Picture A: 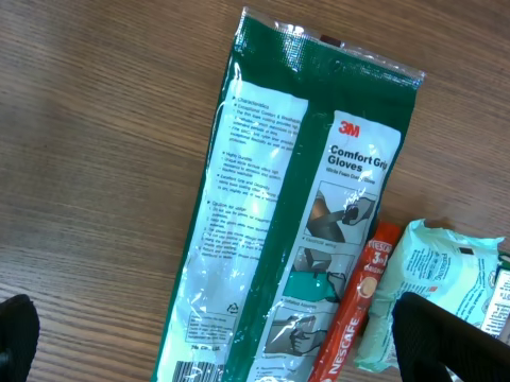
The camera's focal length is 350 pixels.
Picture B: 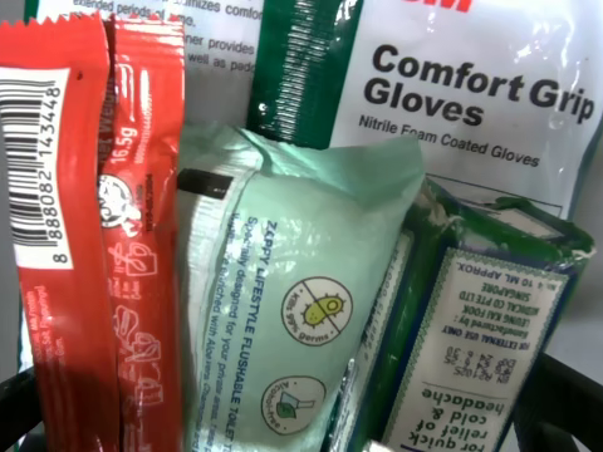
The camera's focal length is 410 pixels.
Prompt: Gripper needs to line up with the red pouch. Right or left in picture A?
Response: right

